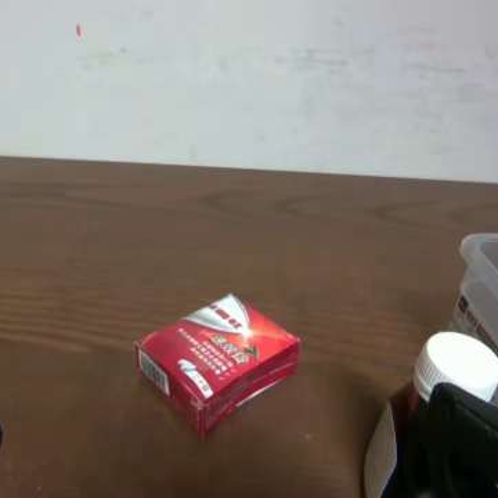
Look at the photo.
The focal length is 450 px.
1. For this photo, is the small red box @ <217, 357> or the white cap @ <457, 360> closer to the camera?
the white cap
2. Width of the small red box @ <217, 357> please.
about 8.5 cm
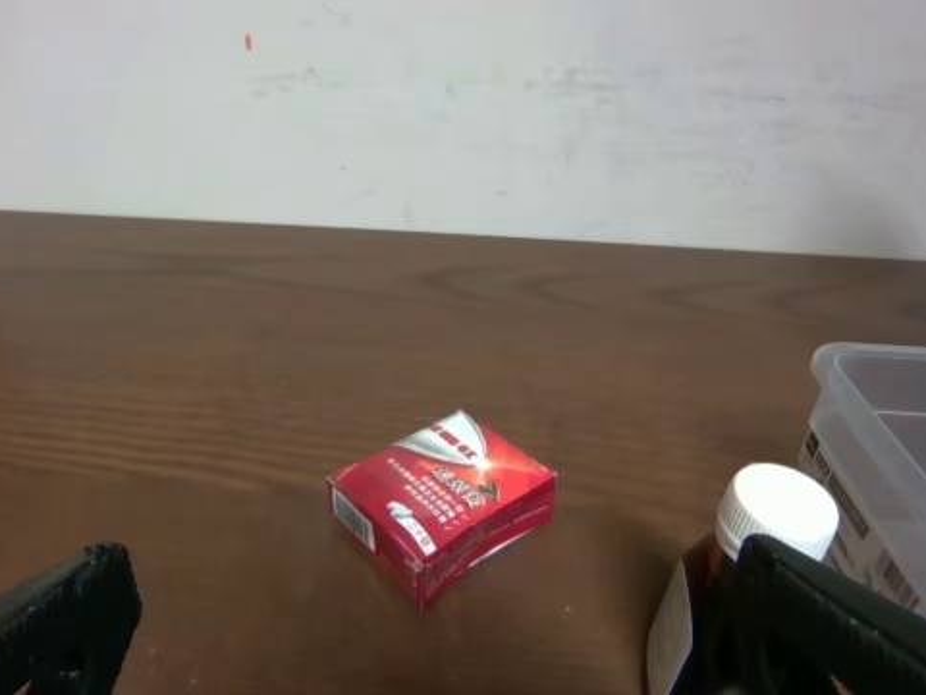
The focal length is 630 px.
3. For this photo, is the red box @ <442, 499> or the white cap @ <776, 504> closer to the camera?
the white cap
4. Width of the red box @ <442, 499> please.
about 8.5 cm
